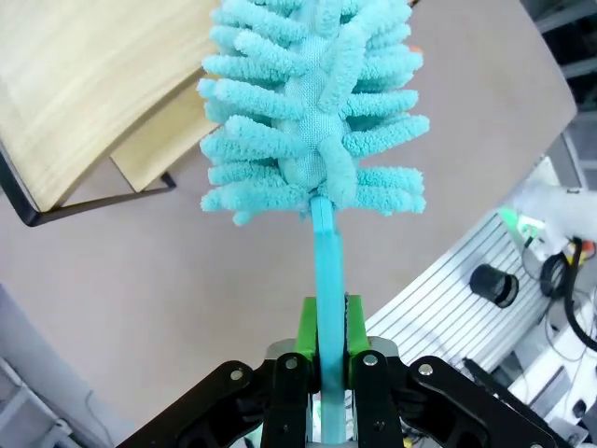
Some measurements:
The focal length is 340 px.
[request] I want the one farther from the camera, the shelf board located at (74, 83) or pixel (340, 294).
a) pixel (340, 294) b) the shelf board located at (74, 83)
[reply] b
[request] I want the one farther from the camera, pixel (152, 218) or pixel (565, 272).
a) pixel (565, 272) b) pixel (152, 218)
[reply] a
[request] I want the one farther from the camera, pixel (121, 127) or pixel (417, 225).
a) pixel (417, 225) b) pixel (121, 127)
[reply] a
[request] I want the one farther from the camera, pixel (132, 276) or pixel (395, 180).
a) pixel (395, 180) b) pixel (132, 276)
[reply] b
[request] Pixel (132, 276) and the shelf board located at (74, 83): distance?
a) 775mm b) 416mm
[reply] b
